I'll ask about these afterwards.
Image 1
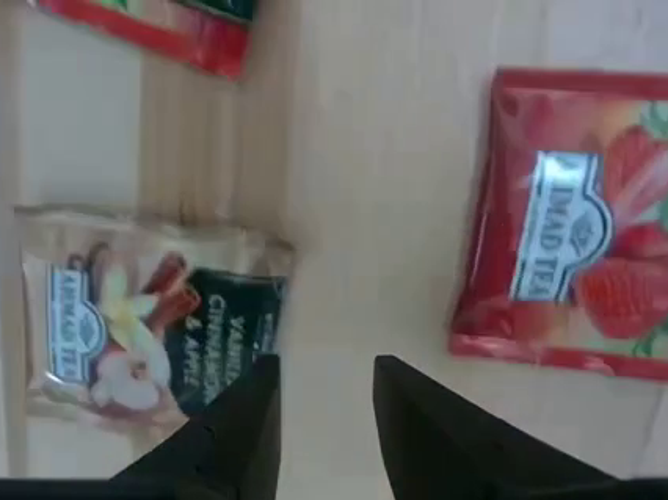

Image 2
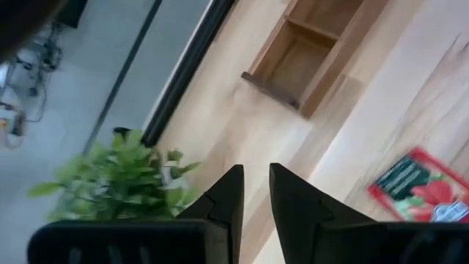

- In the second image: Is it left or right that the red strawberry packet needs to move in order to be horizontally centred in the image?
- Left
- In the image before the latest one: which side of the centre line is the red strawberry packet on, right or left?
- Left
